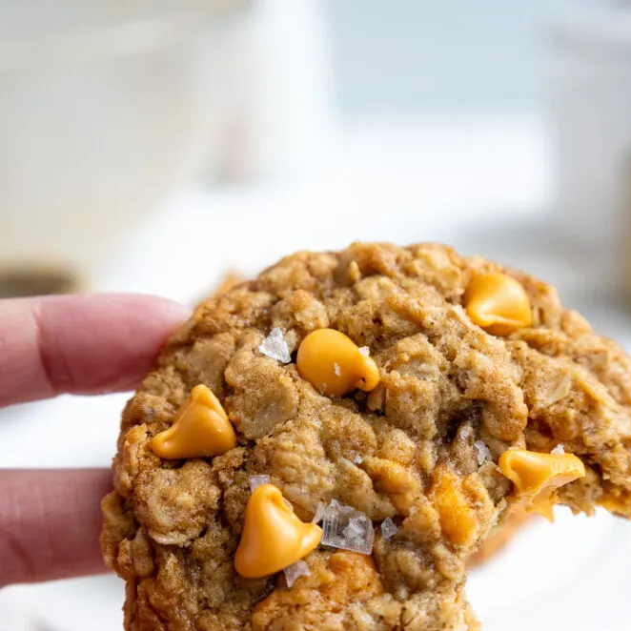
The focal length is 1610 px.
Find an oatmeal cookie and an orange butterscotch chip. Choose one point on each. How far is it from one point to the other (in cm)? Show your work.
Oatmeal cookie: at (367, 474), depth ≈ 19.5 cm
Orange butterscotch chip: at (273, 535), depth ≈ 19.0 cm
Offset across the image ≈ 1.3 cm
Depth offset = 19.5 − 19.0 = 0.5 cm
Total distance = √(offset across the image² + depth offset²) = √(1.3² + 0.5²) = 1.4 cm
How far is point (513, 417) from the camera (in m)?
0.197
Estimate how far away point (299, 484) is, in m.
0.195
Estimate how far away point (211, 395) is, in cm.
20.1
